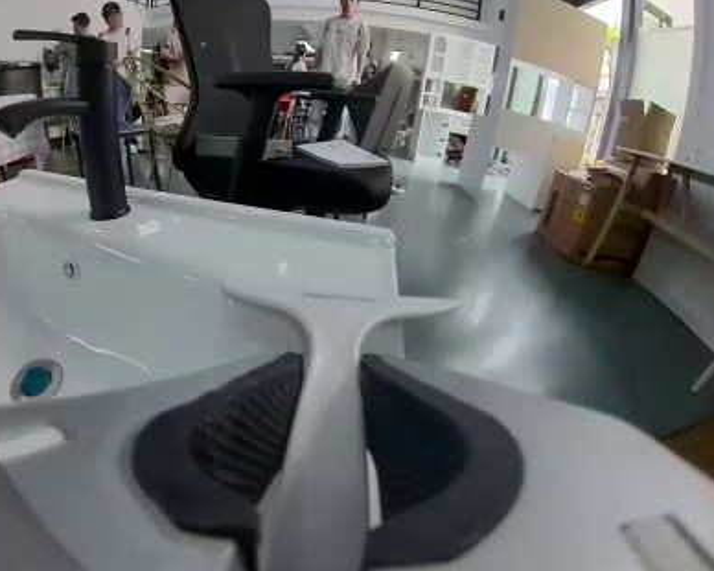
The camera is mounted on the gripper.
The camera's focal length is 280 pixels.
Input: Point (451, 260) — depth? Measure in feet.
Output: 4.8 ft.
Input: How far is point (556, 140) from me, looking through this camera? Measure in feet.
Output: 6.7 ft.
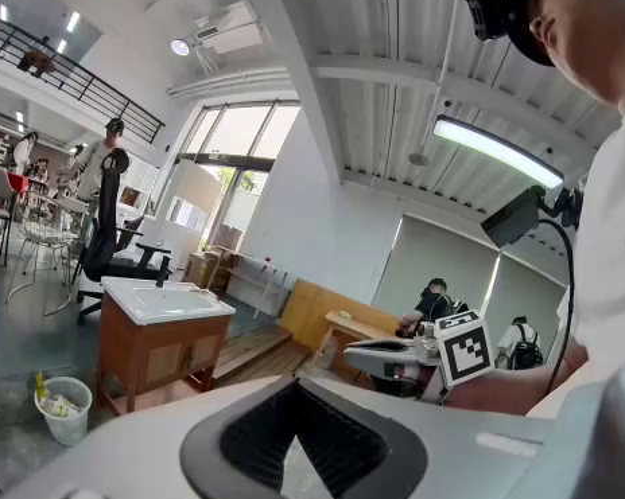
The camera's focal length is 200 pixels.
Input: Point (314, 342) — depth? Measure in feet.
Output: 9.5 ft.
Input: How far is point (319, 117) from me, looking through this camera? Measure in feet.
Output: 6.6 ft.
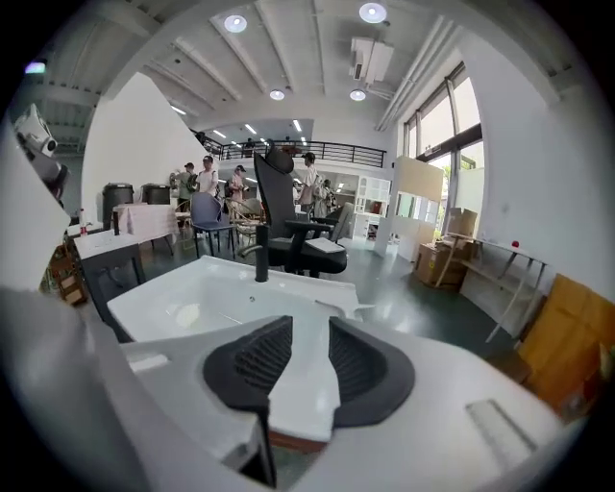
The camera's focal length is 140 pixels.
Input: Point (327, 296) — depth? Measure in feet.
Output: 1.4 ft.
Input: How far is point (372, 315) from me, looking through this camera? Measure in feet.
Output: 3.6 ft.
